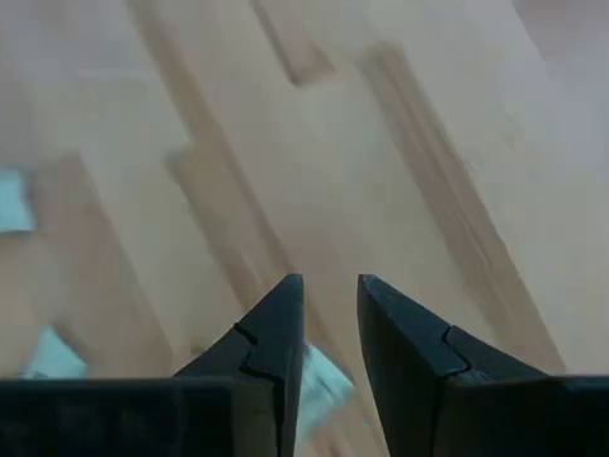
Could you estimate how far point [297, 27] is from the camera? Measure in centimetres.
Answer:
15.7 centimetres
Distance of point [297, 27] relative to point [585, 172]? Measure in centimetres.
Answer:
12.0 centimetres
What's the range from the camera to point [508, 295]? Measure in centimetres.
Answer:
15.3 centimetres
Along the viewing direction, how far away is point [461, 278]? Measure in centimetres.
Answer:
15.4 centimetres
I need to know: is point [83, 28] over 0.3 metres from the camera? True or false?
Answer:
false
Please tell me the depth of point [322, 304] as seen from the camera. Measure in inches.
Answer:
6.1 inches
